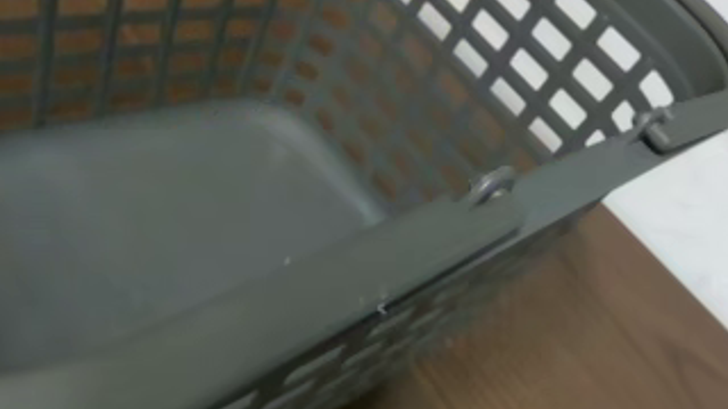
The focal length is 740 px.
Prompt: Now determine: the spot at 622,371 or the spot at 194,294, which is farther from the camera?
Response: the spot at 622,371

Prompt: Find which of the spot at 151,192 and the spot at 642,12 lies farther from the camera.
Response: the spot at 151,192

Prompt: Report the depth value at the spot at 667,69. Roughly is fine.
Response: about 0.37 m

Prompt: depth of the spot at 622,241
Roughly is fine.
Response: about 0.70 m

Prompt: Guess how far the spot at 720,35 is from the lens. Roughly is fine.
Response: about 0.36 m

